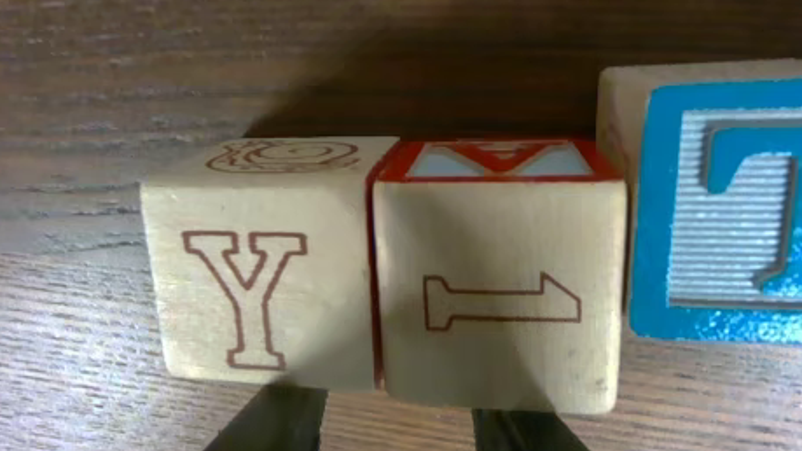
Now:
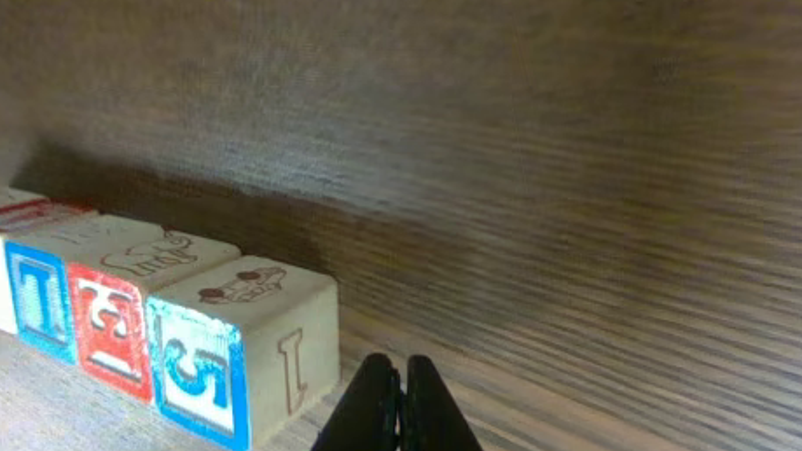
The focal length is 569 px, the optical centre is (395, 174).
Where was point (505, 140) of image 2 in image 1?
out of view
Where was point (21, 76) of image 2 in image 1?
out of view
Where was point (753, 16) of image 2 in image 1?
out of view
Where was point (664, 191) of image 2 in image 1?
out of view
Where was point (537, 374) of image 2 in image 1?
out of view
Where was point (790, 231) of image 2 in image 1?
out of view
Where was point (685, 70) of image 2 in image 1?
out of view
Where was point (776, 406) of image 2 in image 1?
out of view
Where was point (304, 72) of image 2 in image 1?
out of view
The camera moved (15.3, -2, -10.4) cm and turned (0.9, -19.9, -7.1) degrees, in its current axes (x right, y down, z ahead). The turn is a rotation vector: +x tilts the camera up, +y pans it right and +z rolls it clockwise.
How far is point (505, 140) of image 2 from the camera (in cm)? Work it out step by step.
Match in image 1: out of view, so can't triangulate
Depth ~ 10.6 cm
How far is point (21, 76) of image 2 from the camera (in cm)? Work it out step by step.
Match in image 1: out of view, so can't triangulate
Depth ~ 19.1 cm
